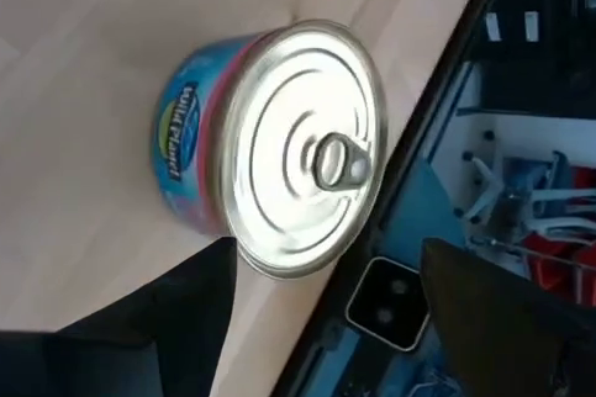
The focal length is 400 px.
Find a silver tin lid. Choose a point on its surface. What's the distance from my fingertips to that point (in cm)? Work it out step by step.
Where the fingertips would meet: at (318, 254), depth ~ 11.0 cm
Silver tin lid: at (304, 136), depth ~ 12.7 cm
Ahead = object depth - fingertip depth = 12.7 - 11.0 = 1.7 cm
Right of the fingertips ~ -0.3 cm
Down from the fingertips ~ -3.4 cm
Distance = sqrt(ahead**2 + right**2 + down**2) = sqrt(1.7**2 + (-0.3)**2 + (-3.4)**2) = 3.8 cm
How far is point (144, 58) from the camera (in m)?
0.12
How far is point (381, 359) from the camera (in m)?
0.21
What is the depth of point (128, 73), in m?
0.12
